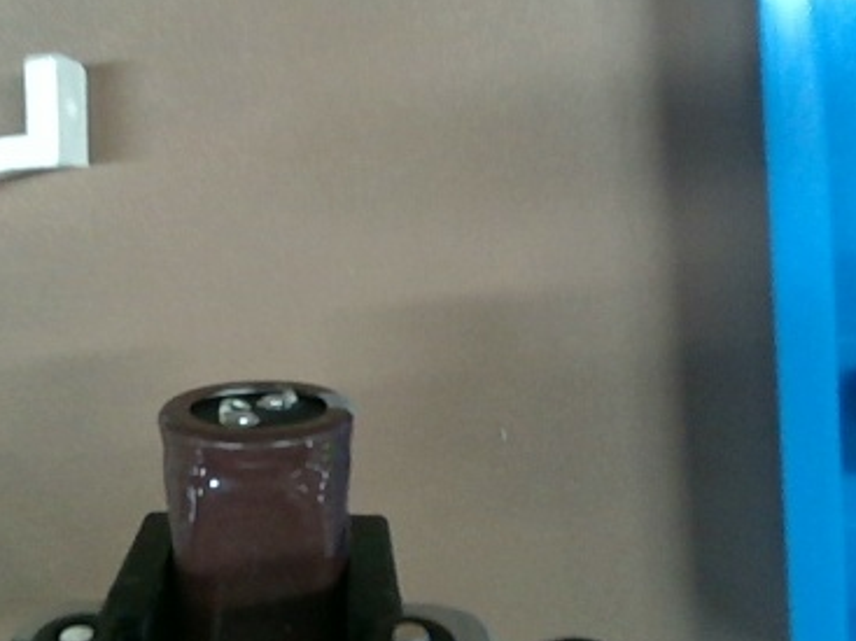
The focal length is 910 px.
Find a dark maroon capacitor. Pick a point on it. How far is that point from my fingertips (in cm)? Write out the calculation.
Where the fingertips would meet: pixel (263, 598), depth ≈ 16.4 cm
Dark maroon capacitor: pixel (253, 451), depth ≈ 12.4 cm
Ahead = object depth − fingertip depth = 12.4 − 16.4 = -4.0 cm
Right of the fingertips ≈ 0.1 cm
Down from the fingertips ≈ -3.6 cm
Distance = √(ahead² + right² + down²) = √((-4.0)² + 0.1² + (-3.6)²) = 5.4 cm
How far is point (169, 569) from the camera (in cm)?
14.5
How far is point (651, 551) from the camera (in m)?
0.251
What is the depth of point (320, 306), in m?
0.238
